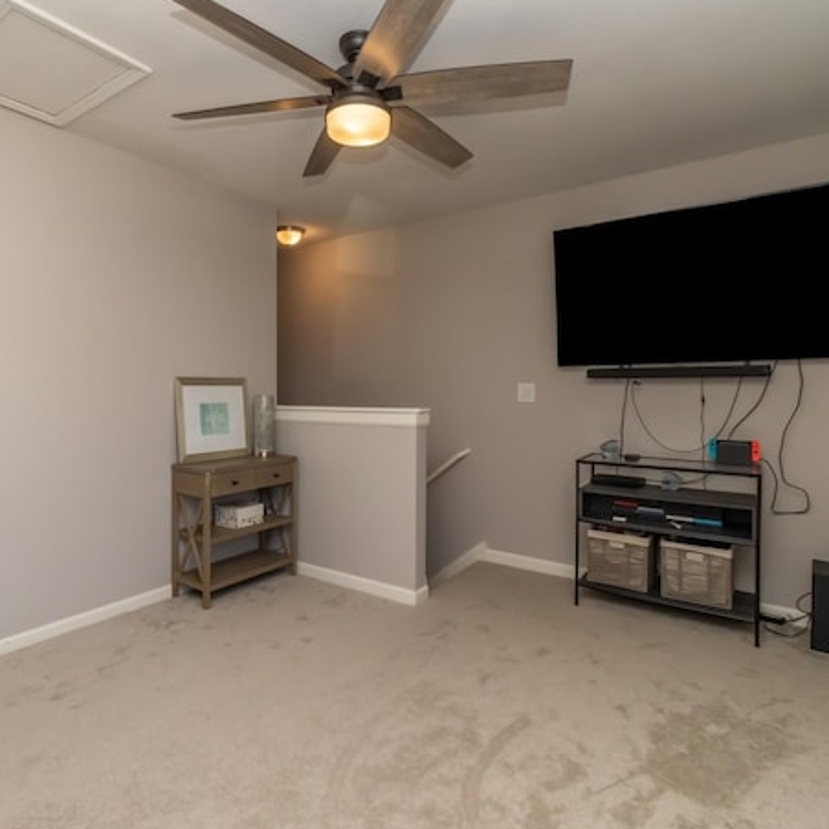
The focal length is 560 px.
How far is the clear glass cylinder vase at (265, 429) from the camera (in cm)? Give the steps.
Endpoints: (264, 393), (264, 457)
Real size ≈ 40.8 cm
Size in the image = 457 - 393 = 64 px
Distance from the camera = focal length · real size / size in the image = 560 · 40.8 / 64 = 357.0 cm
